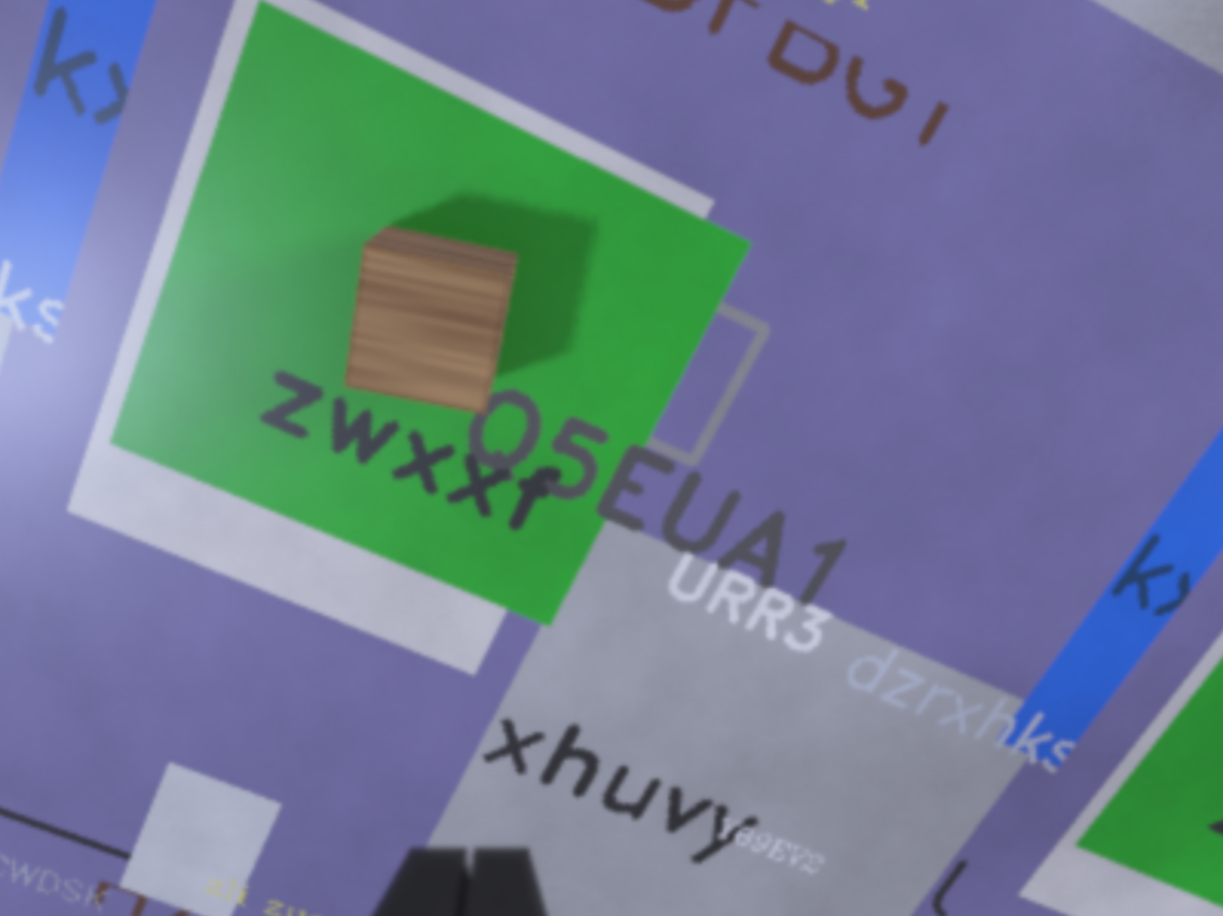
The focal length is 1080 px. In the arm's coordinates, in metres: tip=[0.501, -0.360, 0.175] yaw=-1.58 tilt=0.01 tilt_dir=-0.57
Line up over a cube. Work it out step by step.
Cube: pixel (430, 320)
Where the gripper would land: (541, 307)
Gap right in the image ≈ -0.030 m
Gap up in the image ≈ 0.005 m
Image right, in the arm's axes = (cos(yaw), sin(yaw)) = (cos(-1.58), sin(-1.58)) = (-0.009, -1.000)
Image up, in the arm's axes = (-sin(yaw), cos(yaw)) = (1.000, -0.009)
Move = gap right · image right + gap up · image up = -0.030 · (-0.009, -1.000) + 0.005 · (1.000, -0.009) = (0.005, 0.030) m
Target = tip + move = (0.501, -0.360) + (0.005, 0.030) = (0.506, -0.330) m
Length of the move = √(0.005² + 0.030²) = 0.030 m
Lined up to begin with (within 0.02 m)? 0.030 ≥ 0.02, so no
